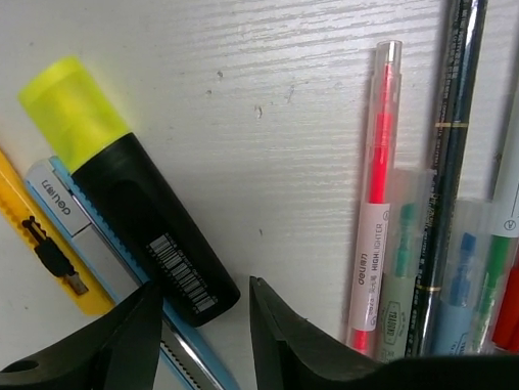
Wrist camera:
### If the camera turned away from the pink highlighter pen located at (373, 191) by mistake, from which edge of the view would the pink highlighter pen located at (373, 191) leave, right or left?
right

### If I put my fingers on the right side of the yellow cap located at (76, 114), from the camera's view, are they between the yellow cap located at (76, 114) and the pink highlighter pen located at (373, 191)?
yes

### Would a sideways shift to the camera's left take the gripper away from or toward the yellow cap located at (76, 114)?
toward

